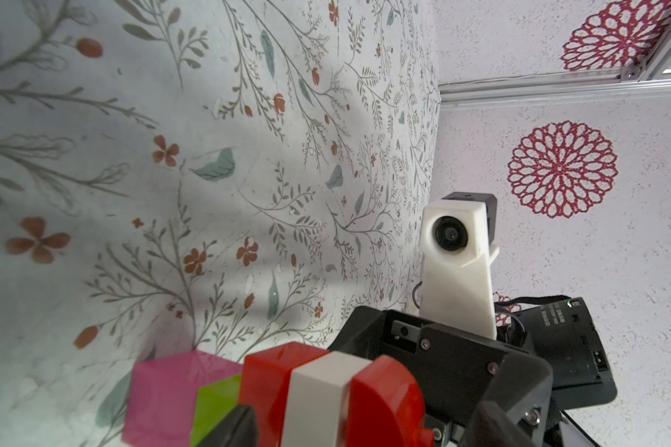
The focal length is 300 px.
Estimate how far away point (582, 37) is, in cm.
56.9
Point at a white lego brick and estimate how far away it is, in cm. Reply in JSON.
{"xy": [317, 398], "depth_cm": 9.0}
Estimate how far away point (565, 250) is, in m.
0.648
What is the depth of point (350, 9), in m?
0.275
